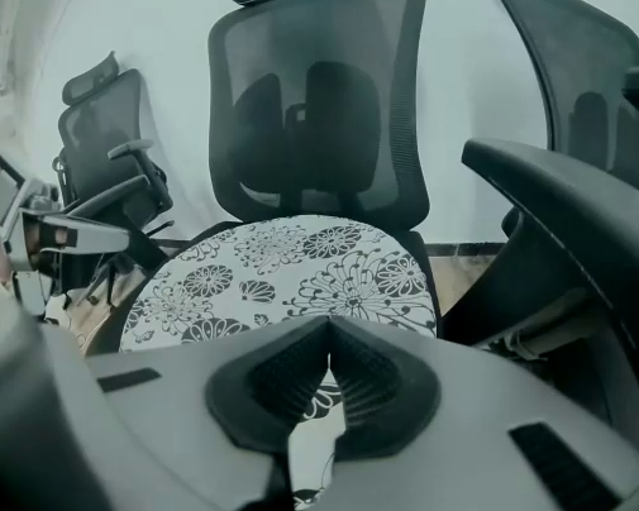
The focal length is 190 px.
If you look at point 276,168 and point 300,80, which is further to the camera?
point 276,168

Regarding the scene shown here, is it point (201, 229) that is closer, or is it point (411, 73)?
point (411, 73)

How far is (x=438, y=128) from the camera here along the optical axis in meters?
0.437

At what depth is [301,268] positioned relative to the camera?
0.265 meters

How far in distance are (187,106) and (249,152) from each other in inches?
21.15

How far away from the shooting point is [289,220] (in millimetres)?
364

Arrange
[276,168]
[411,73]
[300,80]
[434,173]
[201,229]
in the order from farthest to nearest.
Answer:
[201,229]
[434,173]
[276,168]
[300,80]
[411,73]

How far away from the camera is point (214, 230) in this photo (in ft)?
1.357

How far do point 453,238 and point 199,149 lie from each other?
1136 mm

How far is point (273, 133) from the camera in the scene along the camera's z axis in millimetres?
318

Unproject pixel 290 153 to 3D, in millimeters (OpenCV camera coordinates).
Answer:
(-58, -193, 332)

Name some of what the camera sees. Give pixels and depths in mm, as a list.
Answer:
- cushion (284,266): 282 mm

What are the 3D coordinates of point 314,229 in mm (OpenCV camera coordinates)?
(-9, -44, 327)

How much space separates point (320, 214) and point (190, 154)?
717mm

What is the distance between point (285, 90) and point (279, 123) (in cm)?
6.4

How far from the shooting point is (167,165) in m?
0.738

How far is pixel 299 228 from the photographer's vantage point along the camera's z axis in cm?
34.3

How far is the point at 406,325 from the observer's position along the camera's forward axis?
0.146m
